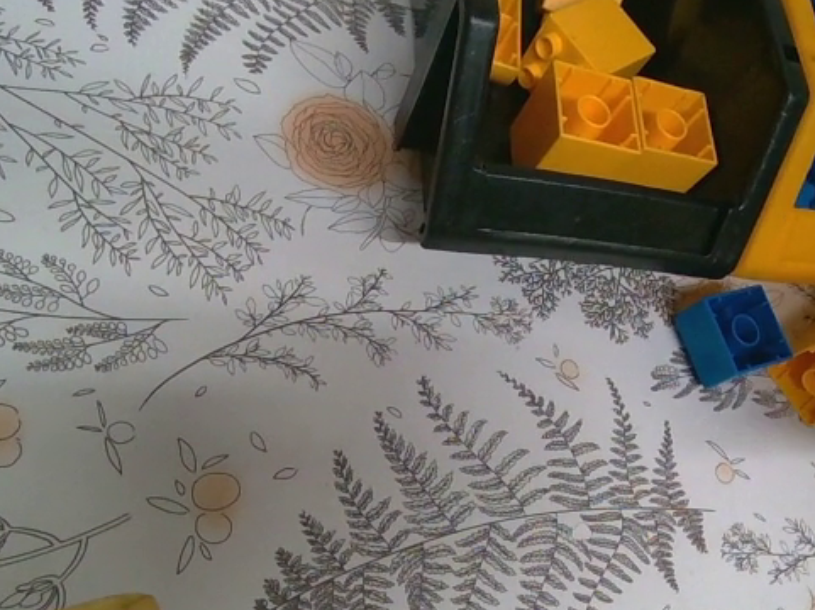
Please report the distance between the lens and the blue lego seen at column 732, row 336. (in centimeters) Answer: About 24.8 cm from the camera.
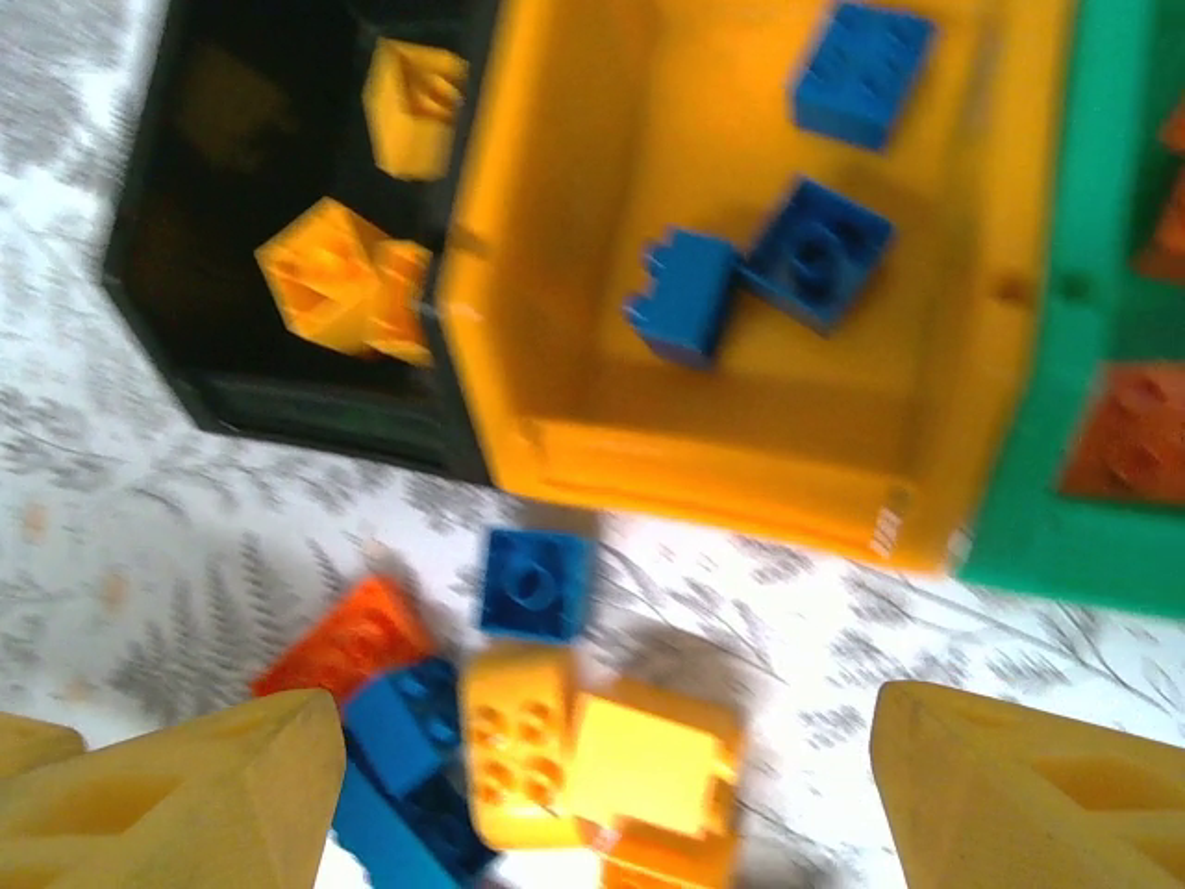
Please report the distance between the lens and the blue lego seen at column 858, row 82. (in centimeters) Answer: About 20.2 cm from the camera.
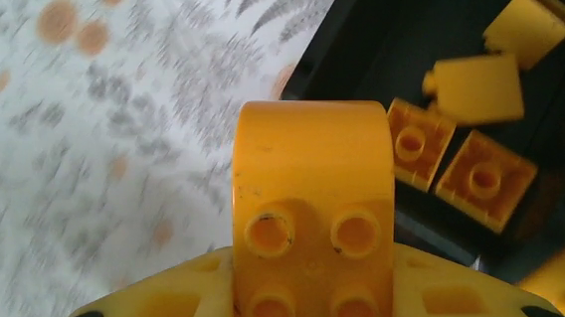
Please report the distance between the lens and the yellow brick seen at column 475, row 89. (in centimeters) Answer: About 18.9 cm from the camera.
